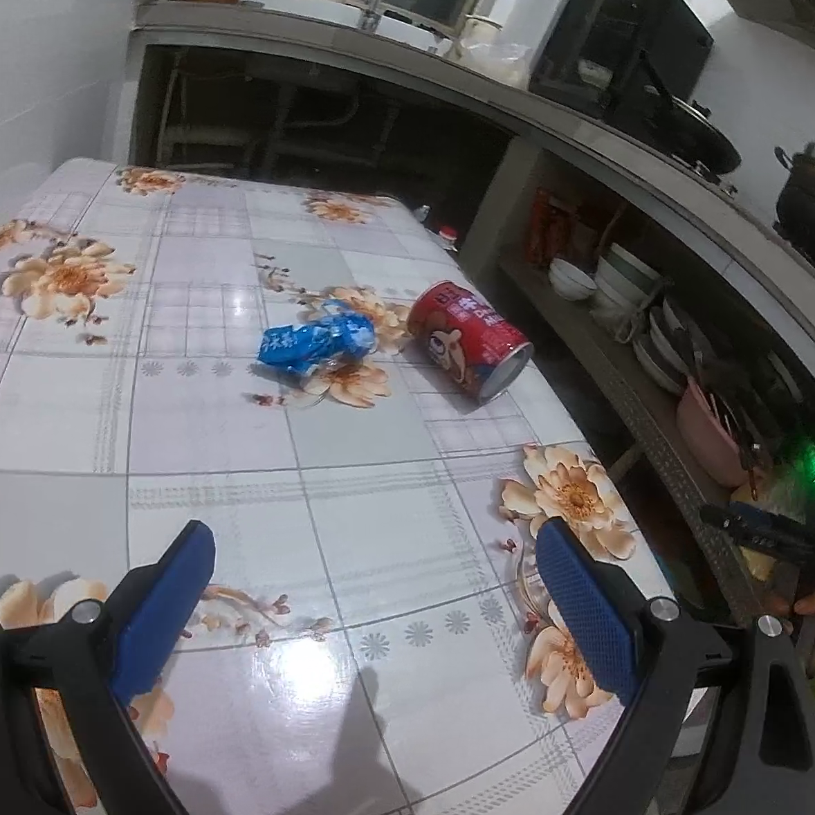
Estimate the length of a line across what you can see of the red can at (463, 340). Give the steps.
Real size ≈ 6.5 cm
Opposite edges: (438, 366), (495, 309)
Apparent size = √((495 - 438)² + (366 - 309)²) = 81 px
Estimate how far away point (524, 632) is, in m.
0.213
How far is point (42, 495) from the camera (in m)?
0.170
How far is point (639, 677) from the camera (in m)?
0.057
